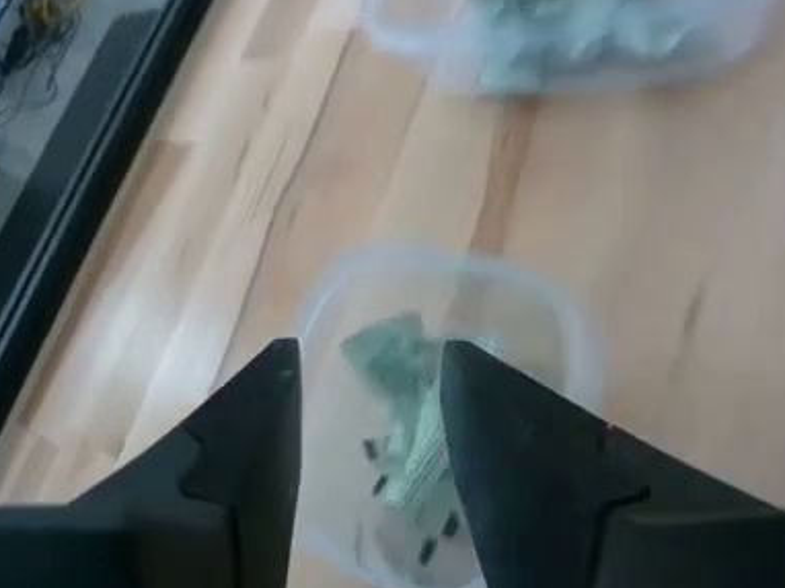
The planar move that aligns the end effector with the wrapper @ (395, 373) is 1.4 cm right and 4.7 cm down.
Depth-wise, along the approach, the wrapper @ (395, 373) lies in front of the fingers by 7.9 cm.
